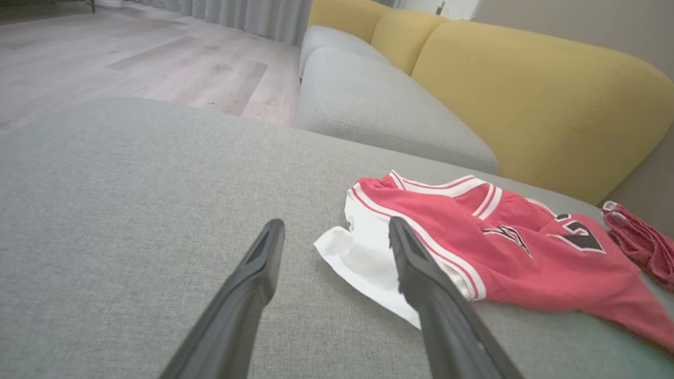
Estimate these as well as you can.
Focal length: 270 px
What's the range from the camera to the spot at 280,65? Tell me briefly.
Close to 2.327 metres.

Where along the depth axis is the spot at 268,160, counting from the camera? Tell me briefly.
Maybe 0.314 metres.

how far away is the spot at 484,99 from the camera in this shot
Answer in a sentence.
The spot at 484,99 sits about 0.945 metres away.

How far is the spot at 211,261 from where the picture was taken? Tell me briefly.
Looks like 0.188 metres.

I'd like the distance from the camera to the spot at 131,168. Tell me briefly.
Around 0.245 metres.

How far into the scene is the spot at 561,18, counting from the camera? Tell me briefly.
1.068 metres, roughly.

